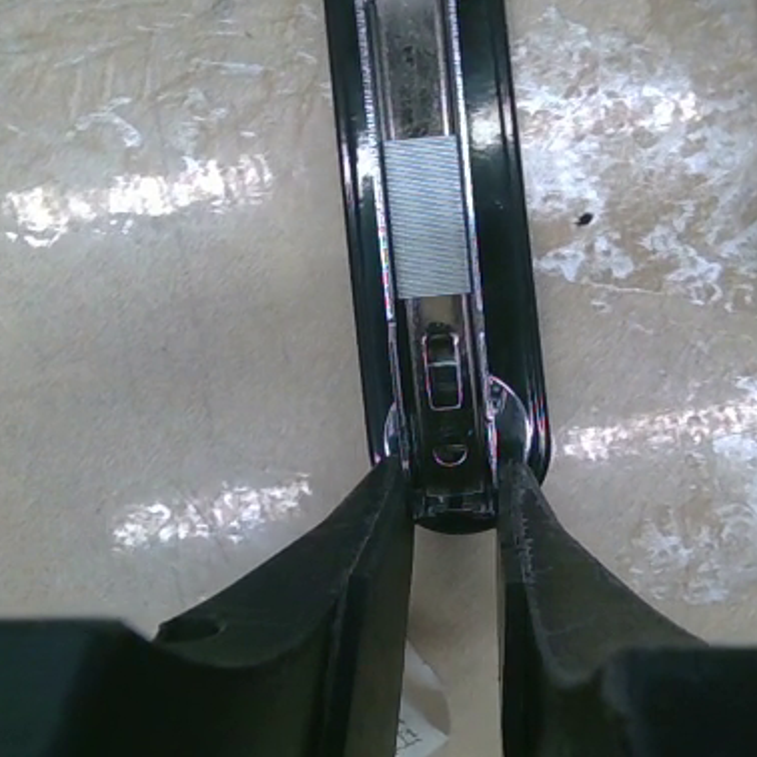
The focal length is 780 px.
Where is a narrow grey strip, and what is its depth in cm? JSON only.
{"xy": [419, 169], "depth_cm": 14.7}
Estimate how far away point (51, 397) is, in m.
0.155
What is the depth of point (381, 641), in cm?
10.8
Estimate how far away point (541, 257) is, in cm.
15.9
